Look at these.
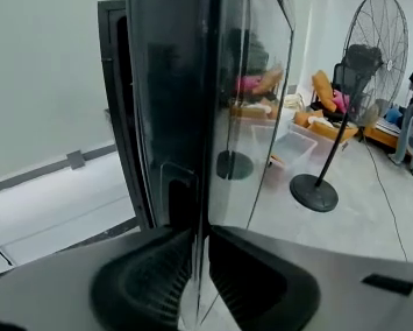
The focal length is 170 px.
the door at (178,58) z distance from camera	7.0 centimetres.
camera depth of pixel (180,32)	6.3 centimetres.
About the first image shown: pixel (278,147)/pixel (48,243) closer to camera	Pixel (48,243).
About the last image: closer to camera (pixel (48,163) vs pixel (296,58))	Pixel (48,163).
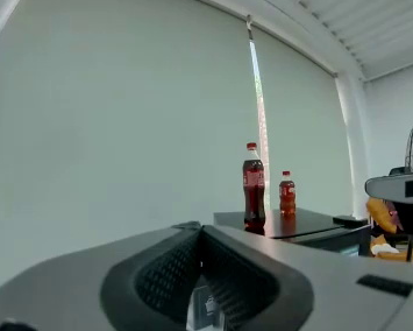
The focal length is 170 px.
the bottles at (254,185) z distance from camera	47.0 centimetres.
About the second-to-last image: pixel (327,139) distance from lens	145.0 centimetres.
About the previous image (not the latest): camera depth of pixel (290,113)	170.6 centimetres.
